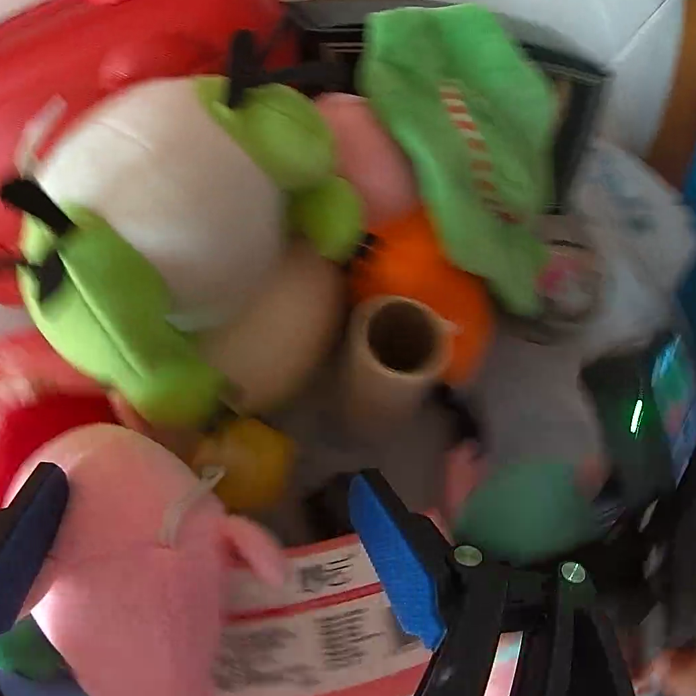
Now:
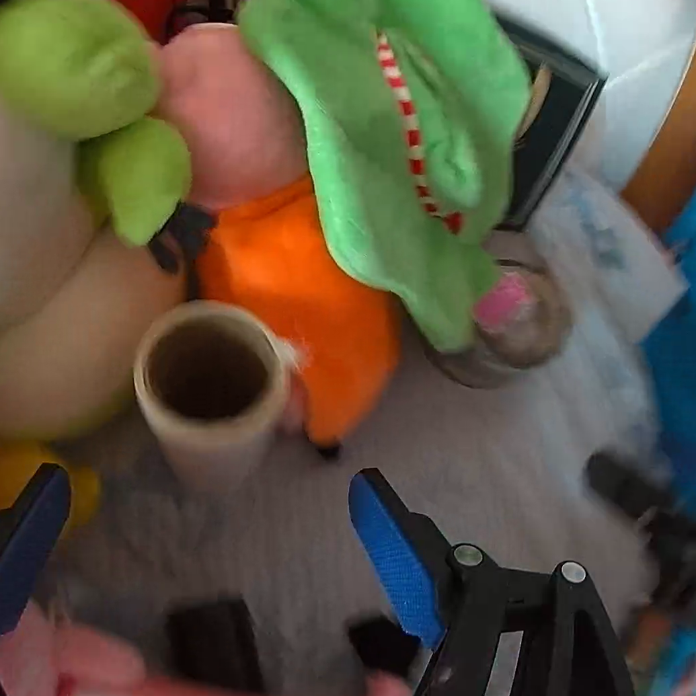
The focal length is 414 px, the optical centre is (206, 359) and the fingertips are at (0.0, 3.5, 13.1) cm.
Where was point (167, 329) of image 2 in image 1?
[373, 314]
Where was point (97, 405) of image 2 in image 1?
[301, 373]
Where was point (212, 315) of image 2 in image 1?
[398, 304]
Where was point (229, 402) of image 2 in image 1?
[413, 359]
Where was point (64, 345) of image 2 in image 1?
[276, 328]
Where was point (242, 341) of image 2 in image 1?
[421, 319]
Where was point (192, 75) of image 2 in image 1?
[344, 139]
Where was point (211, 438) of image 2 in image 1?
[404, 381]
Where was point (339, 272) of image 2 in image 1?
[452, 267]
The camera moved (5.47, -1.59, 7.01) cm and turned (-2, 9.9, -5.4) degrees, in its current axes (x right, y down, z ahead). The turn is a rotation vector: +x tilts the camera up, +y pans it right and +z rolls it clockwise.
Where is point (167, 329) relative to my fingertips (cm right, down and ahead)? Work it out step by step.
Same point in image 1: (373, 314)
Lens distortion: too large to triangulate
Estimated depth ~ 13.8 cm
Right of the camera = (x - centre x) * depth / focal length = (167 - 206) * 13.8 / 414 = -1.3 cm
Down from the camera = (y - centre y) * depth / focal length = (329 - 359) * 13.8 / 414 = -1.0 cm
Offset = (right, down, depth) - fingertips = (-1.3, -1.0, 13.8) - (0.0, 3.5, 13.1) = (-1.3, -4.5, 0.7) cm
Would the fingertips close on that exact spot? no
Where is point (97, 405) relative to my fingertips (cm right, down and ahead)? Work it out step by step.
Same point in image 1: (301, 373)
Lens distortion: small
Corrected for the turn = (301, 373) rotated by (2, -9.9, 5.4) degrees = (227, 364)
Disparity in x = 227 - 97 = 130 px
Pixels from centre = 227 - 206 = 21 px
Depth = (focal length * move right - pixels from centre * move ahead) / disparity = (414 * 5.47 - 21 * 7.01) / 130 = (2264.58 - 147.21) / 130 = 2117.37 / 130 = 16.3 cm
Right of the camera ~ -4.4 cm
Down from the camera ~ 1.9 cm
Offset = (right, down, depth) - fingertips = (-4.4, 1.9, 16.3) - (0.0, 3.5, 13.1) = (-4.4, -1.6, 3.2) cm
Would the fingertips close on that exact spot? no
